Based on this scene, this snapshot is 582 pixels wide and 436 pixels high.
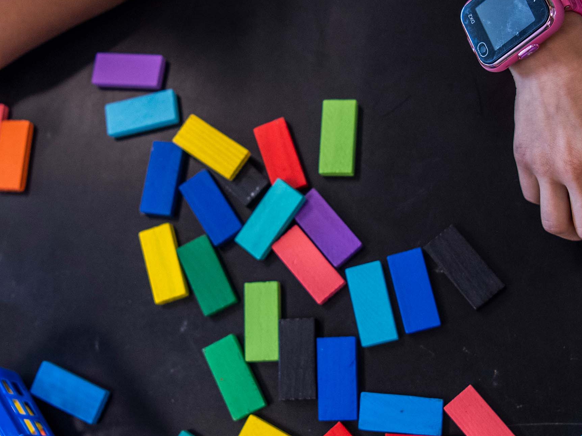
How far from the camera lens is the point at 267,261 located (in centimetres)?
69

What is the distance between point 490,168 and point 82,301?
1.33 ft

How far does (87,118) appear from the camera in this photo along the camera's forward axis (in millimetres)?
766

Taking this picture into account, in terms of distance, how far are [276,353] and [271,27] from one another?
32cm

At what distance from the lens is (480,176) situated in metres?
0.66

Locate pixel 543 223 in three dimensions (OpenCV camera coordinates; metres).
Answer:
(0.22, 0.00, 0.62)

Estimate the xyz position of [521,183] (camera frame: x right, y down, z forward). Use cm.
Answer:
(20, -3, 63)

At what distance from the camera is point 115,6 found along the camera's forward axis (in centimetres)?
79

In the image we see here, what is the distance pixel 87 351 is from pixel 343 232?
0.87 feet

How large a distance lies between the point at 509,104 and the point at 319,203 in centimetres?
20

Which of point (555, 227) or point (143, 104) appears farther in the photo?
point (143, 104)

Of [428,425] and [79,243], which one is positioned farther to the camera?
[79,243]

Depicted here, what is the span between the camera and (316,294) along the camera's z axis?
67 centimetres

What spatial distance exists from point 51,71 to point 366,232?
382 mm

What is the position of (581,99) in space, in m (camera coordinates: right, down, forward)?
(0.24, -0.10, 0.58)

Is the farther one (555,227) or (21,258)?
(21,258)

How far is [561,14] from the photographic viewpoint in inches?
22.7

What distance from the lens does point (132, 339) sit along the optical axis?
0.70 m

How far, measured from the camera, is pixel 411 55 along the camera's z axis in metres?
0.69

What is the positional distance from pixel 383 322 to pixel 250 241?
0.14 meters

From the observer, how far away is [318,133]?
70 cm
